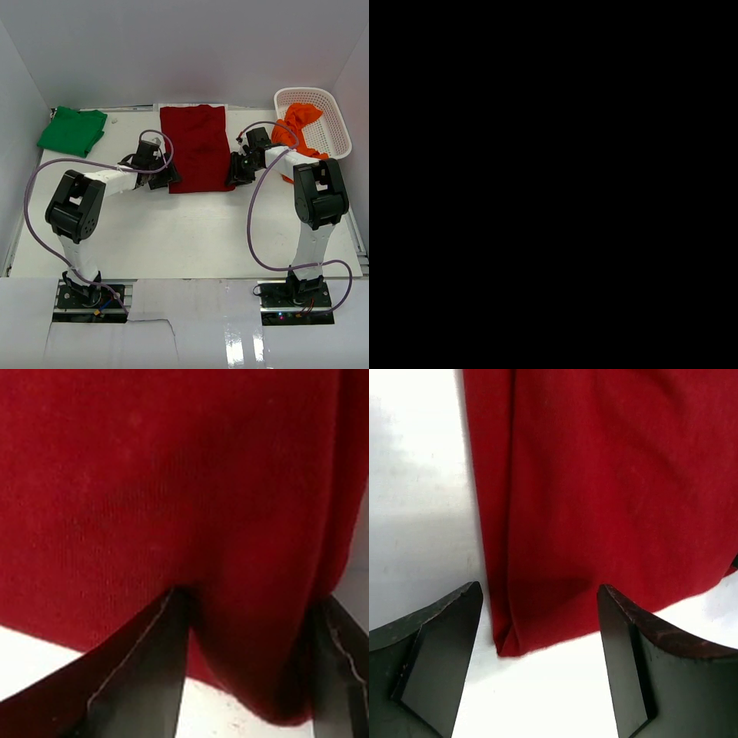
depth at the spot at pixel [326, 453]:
11.8 cm
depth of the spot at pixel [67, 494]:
15.0 cm
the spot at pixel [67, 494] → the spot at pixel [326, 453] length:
5.9 cm
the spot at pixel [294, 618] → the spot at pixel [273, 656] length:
1.2 cm
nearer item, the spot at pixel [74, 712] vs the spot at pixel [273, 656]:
the spot at pixel [74, 712]
